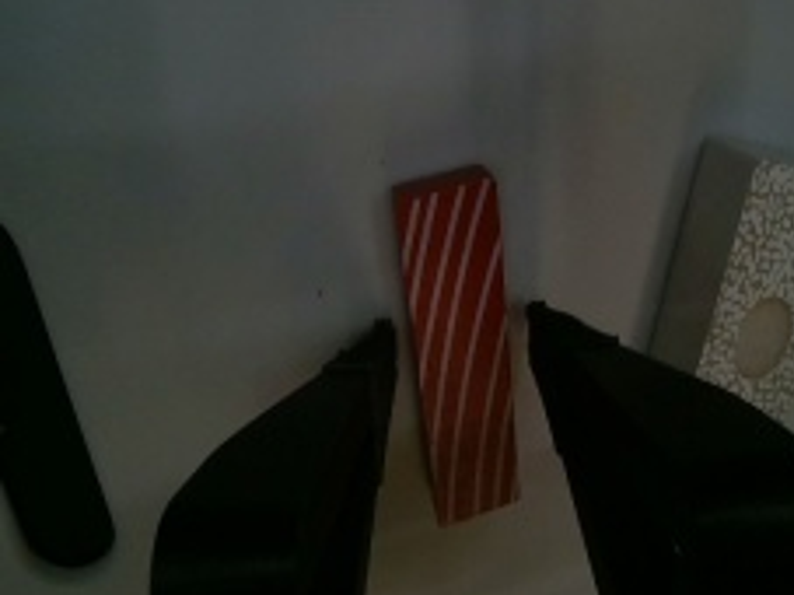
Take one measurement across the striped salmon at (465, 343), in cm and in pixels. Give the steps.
Physical size ≈ 2.4 cm
Opposite edges: (413, 350), (507, 339)
Size in pixels = √((507 - 413)² + (350 - 339)²) = 95 px
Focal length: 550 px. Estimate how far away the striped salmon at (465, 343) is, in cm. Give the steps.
Distance = focal length · physical size / size in pixels = 550 · 2.4 / 95 = 13.9 cm
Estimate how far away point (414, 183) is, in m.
0.13
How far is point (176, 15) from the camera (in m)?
0.12
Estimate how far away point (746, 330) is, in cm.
14.4
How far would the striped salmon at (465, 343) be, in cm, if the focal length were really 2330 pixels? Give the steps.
Distance = focal length · physical size / size in pixels = 2330 · 2.4 / 95 = 58.9 cm
